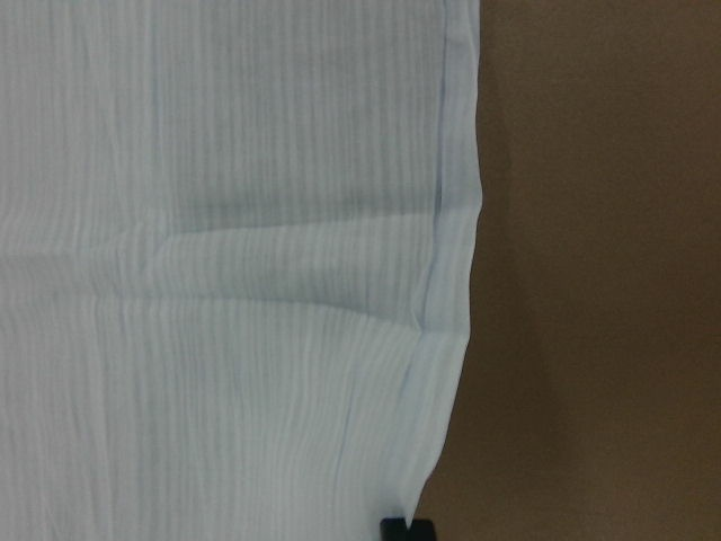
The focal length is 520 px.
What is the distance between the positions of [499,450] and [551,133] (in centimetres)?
12.1

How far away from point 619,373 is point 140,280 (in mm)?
194

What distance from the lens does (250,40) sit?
209mm

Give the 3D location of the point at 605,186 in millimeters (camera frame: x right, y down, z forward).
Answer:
(89, -30, 191)

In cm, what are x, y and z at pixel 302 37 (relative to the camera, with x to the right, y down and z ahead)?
(-2.3, -9.1, 20.6)

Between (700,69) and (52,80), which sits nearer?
(700,69)

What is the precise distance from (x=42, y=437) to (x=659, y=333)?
0.26 metres

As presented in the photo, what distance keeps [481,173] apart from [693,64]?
8.3 cm

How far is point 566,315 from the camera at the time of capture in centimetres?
19.5

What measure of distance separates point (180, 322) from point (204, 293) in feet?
0.05

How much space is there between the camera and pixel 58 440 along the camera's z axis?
0.23 m

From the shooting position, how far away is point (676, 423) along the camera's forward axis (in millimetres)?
190

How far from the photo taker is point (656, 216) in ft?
0.62

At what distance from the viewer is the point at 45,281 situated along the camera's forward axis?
0.23 m

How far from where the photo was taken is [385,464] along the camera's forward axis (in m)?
0.20

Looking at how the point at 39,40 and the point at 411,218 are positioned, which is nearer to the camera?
the point at 411,218

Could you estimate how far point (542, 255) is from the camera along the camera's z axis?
0.641ft

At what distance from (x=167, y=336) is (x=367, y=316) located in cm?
8.6

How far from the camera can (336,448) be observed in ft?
0.68

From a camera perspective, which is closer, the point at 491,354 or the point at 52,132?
the point at 491,354

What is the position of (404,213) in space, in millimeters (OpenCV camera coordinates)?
(17, -21, 202)
